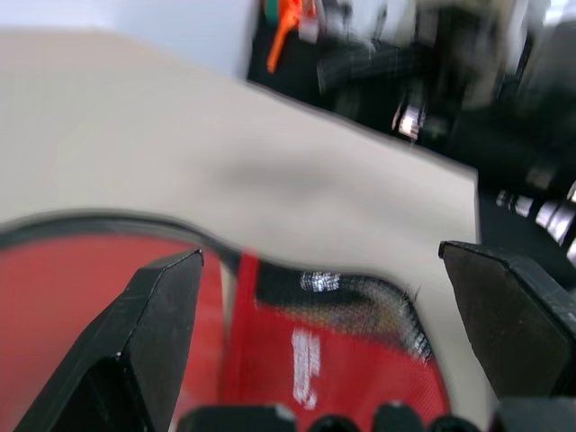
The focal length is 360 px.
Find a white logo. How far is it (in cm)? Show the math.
Pixel: (304, 344)
Endpoints: (306, 330), (306, 409)
Size in the image = 409 - 330 = 79 px
Actual size ≈ 4.3 cm
Depth = focal length · actual size / size in the image = 360 · 4.3 / 79 = 19.6 cm
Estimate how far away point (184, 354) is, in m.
0.086
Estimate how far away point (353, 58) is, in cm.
20.9
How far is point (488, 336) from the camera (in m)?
0.081
